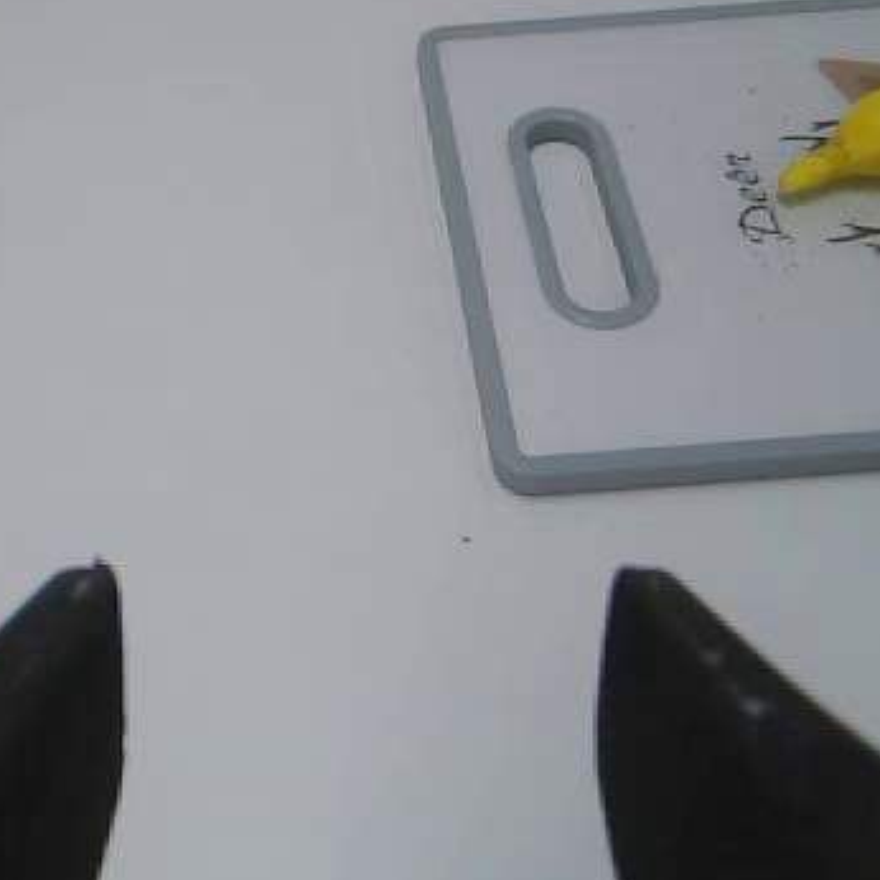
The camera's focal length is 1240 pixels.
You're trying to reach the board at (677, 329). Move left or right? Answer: right
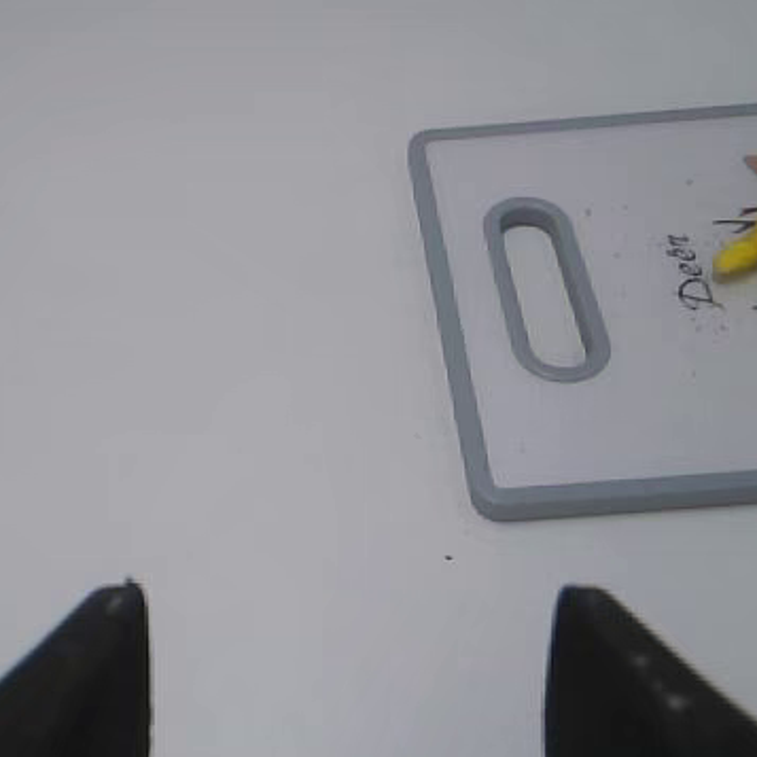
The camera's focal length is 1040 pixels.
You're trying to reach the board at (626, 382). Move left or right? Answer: right
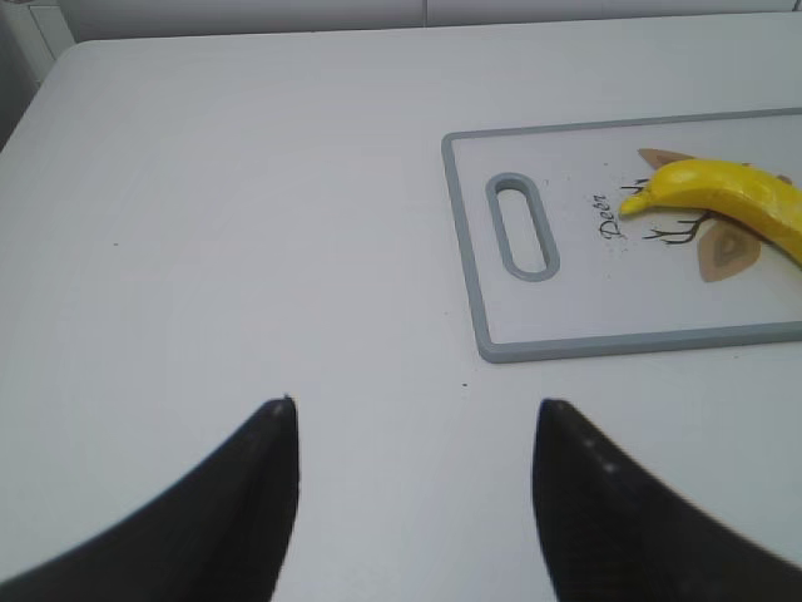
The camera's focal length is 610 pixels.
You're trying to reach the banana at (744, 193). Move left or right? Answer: right
